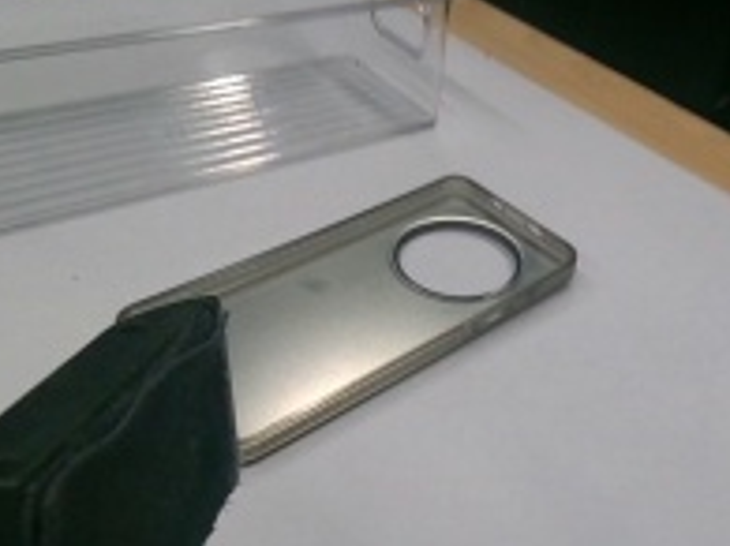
Input: Estimate the camera's range to pixel (525, 218). (in cm)
Output: 35.9
Input: Find the distance between pixel (582, 16) and the camera. (in cm)
Output: 157.1
Input: Please verify whether the lens is less than 70 centimetres from pixel (462, 237).
Output: yep
Input: Compute the depth of pixel (204, 446) in camera coordinates. (in cm)
Output: 8.7
Input: Can you tell if pixel (46, 20) is closer to the camera than pixel (406, 473)?
Output: nope
